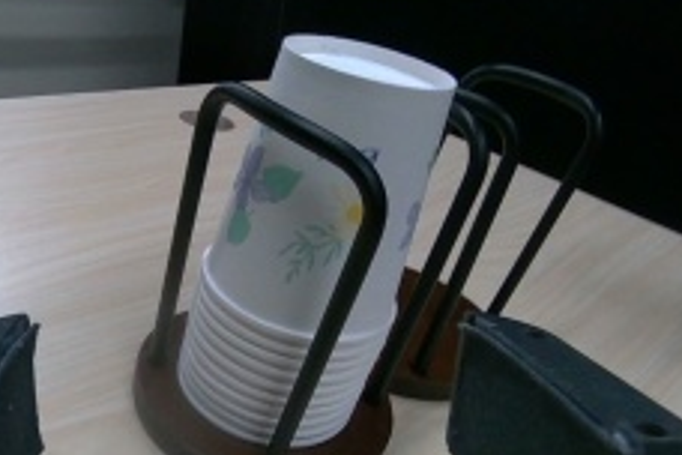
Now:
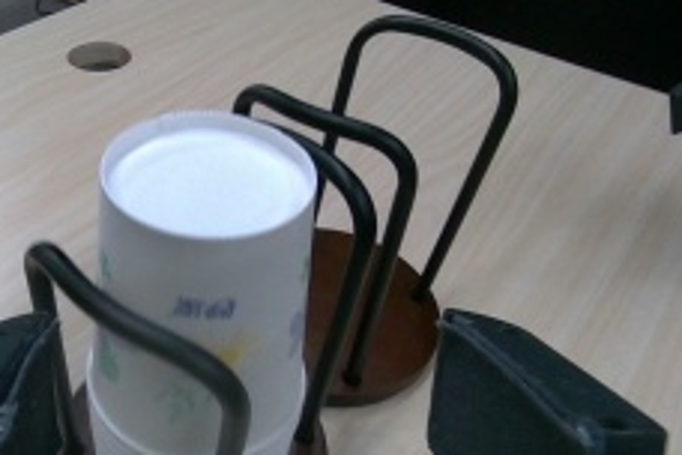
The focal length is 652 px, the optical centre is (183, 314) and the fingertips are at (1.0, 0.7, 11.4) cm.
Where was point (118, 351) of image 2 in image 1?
[255, 207]
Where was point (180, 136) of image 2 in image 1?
[340, 57]
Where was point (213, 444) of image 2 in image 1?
[320, 312]
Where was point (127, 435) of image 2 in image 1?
[234, 301]
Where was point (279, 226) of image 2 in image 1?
[428, 89]
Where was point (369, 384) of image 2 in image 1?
[434, 379]
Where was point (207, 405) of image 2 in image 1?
[327, 264]
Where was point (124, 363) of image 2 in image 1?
[257, 219]
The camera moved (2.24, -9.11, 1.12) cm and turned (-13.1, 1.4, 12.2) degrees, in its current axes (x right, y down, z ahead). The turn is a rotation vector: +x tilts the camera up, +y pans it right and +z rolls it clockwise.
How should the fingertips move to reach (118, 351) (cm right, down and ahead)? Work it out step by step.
Match in image 1: (255, 207)
Lens distortion: small
Corrected for the turn = (255, 207) rotated by (13.1, -1.4, -12.2) degrees = (201, 34)
Disparity in y = 34 - 351 = -317 px
Pixels from centre = 34 - 314 = -280 px
Depth = (focal length * move down - pixels from centre * move ahead) / disparity = (652 * (-9.11) - (-280) * 1.12) / (-317) = (-5939.72 - (-313.6)) / (-317) = -5626.12 / (-317) = 17.7 cm
Right of the camera = (x - centre x) * depth / focal length = (118 - 183) * 17.7 / 652 = -1.8 cm
Down from the camera = (y - centre y) * depth / focal length = (351 - 314) * 17.7 / 652 = 1.0 cm
From the fingertips = (right, down, depth) - fingertips = (-1.8, 1.0, 17.7) - (1.0, 0.7, 11.4) = (-2.8, 0.3, 6.3) cm
Would the fingertips close on that exact spot? no
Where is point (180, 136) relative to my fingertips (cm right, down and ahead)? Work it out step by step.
Match in image 1: (340, 57)
Lens distortion: small
Corrected for the turn = (340, 57) rotated by (13.1, -1.4, -12.2) degrees = (261, -164)
Disparity in y = -164 - 136 = -300 px
Pixels from centre = -164 - 314 = -478 px
Depth = (focal length * move down - pixels from centre * move ahead) / disparity = (652 * (-9.11) - (-478) * 1.12) / (-300) = (-5939.72 - (-535.36)) / (-300) = -5404.36 / (-300) = 18.0 cm
Right of the camera = (x - centre x) * depth / focal length = (180 - 183) * 18.0 / 652 = -0.1 cm
Down from the camera = (y - centre y) * depth / focal length = (136 - 314) * 18.0 / 652 = -4.9 cm
From the fingertips = (right, down, depth) - fingertips = (-0.1, -4.9, 18.0) - (1.0, 0.7, 11.4) = (-1.1, -5.6, 6.6) cm
Would the fingertips close on that exact spot? no
